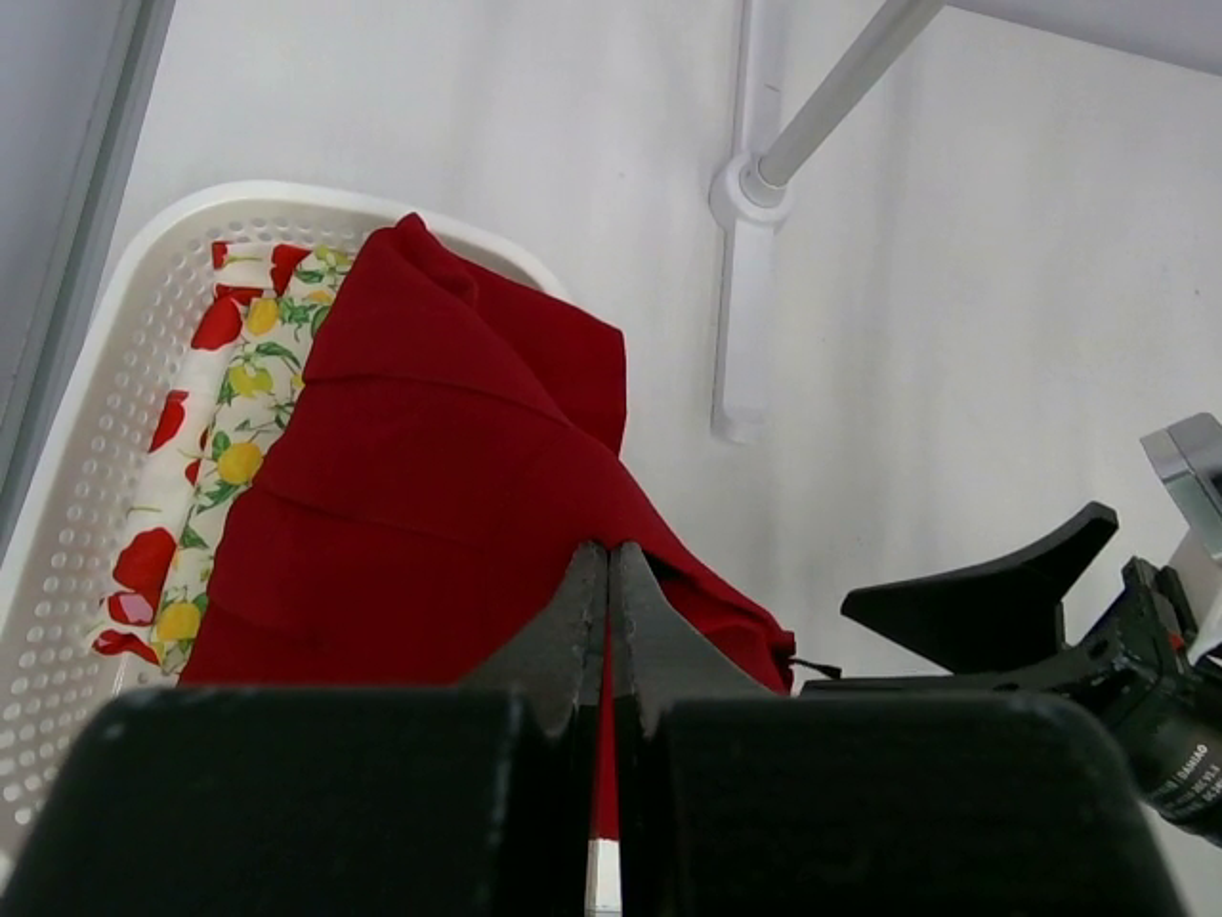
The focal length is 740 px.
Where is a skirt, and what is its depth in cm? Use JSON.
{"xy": [442, 461], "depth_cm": 29.0}
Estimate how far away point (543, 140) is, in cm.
54.0
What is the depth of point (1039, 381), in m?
0.572
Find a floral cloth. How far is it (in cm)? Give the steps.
Position in the image: (239, 409)
Opposite edges: (155, 654), (313, 250)
Size in the image = √((313 - 155)² + (654 - 250)²) = 434 px
Actual size ≈ 24.2 cm
Depth = focal length × actual size / size in the image = 740 × 24.2 / 434 = 41.3 cm
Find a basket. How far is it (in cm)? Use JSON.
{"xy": [77, 518], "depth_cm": 37.4}
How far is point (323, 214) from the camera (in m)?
0.422
